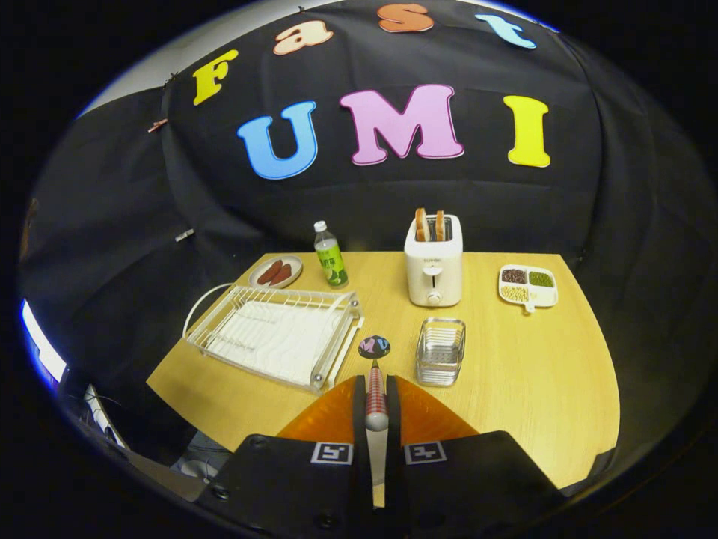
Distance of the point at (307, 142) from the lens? around 27.4 in
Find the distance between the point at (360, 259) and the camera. around 31.6 in
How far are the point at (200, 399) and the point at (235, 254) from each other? around 32.5 in
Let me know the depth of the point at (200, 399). around 16.1 in
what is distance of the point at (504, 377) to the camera around 13.5 in
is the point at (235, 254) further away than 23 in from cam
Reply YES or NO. YES
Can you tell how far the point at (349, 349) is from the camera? around 19.2 in
